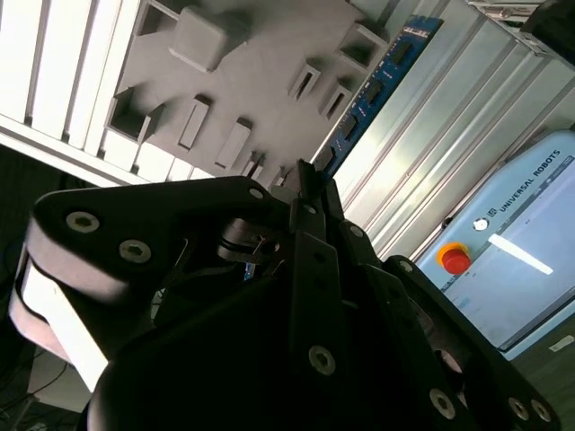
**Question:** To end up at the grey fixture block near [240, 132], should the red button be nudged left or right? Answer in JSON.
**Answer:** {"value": "left"}

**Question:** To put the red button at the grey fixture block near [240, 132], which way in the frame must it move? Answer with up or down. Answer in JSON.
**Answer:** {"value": "up"}

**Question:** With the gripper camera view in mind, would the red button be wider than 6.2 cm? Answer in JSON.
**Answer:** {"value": false}

